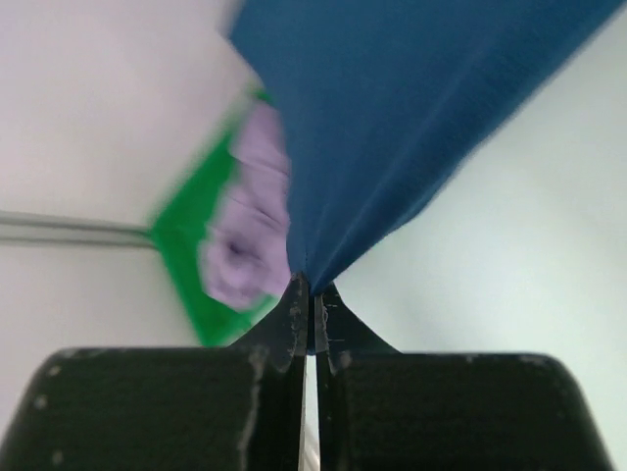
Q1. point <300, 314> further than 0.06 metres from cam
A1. Yes

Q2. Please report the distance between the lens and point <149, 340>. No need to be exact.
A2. ~0.52 metres

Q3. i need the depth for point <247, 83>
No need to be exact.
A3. ~0.49 metres

